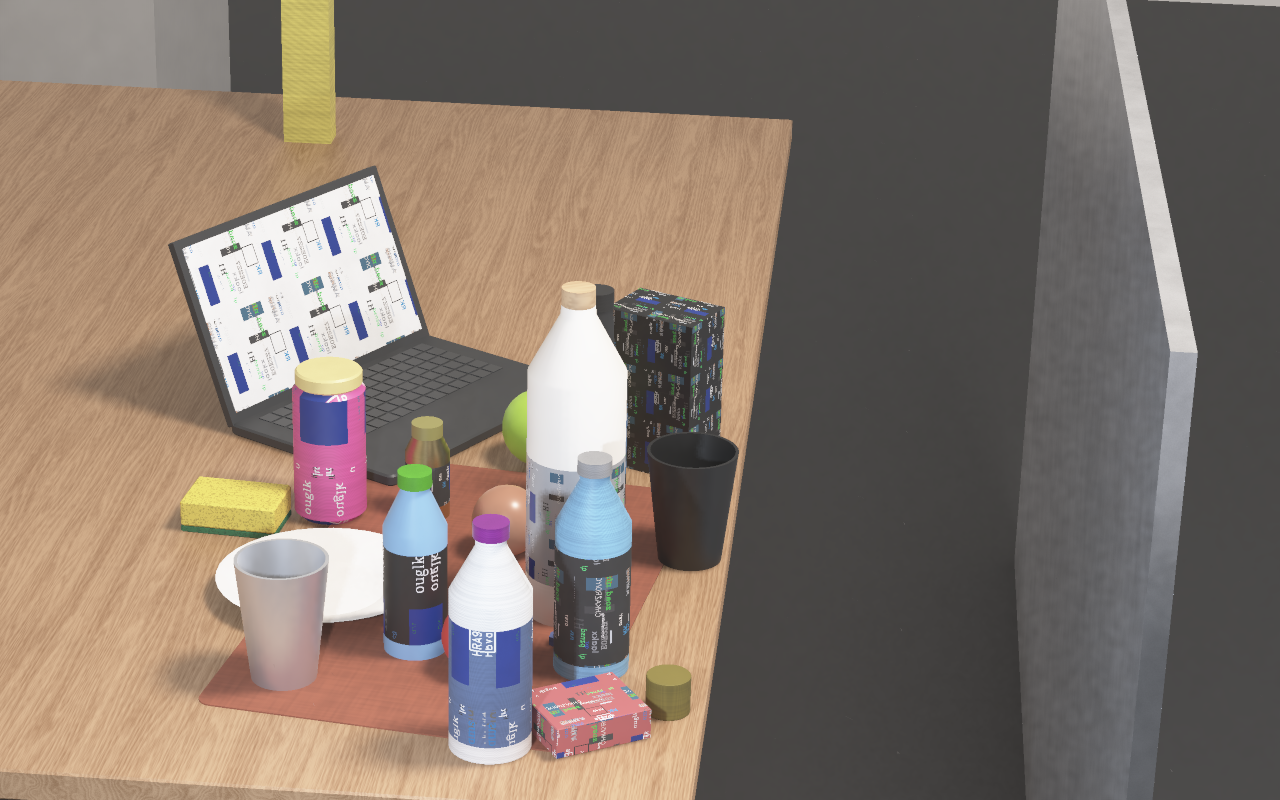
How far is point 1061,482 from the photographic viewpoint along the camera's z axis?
344.4cm

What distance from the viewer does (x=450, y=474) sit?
120.81 inches

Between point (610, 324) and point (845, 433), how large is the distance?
193.3 cm

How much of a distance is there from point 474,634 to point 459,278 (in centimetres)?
113.8

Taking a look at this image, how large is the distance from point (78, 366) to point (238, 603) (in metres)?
0.64

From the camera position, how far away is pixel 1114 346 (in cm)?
280.0

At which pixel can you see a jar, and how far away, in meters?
[329,440], 2.914 meters

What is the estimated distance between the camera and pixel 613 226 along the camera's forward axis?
12.327ft

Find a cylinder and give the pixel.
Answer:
(668, 692)

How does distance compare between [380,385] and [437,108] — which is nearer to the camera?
[380,385]

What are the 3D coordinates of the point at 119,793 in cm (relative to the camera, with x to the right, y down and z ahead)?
(-42.4, 32.0, 251.3)

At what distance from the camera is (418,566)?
8.752 ft

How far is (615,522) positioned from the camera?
2.63 meters

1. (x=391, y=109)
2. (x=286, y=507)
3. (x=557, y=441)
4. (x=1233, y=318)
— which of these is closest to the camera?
(x=557, y=441)

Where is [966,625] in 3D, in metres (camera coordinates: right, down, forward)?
(0.445, 0.307, 4.209)

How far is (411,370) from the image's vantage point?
3282mm

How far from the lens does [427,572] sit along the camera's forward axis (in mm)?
2672

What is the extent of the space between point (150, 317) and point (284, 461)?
429 millimetres

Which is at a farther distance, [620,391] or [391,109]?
[391,109]
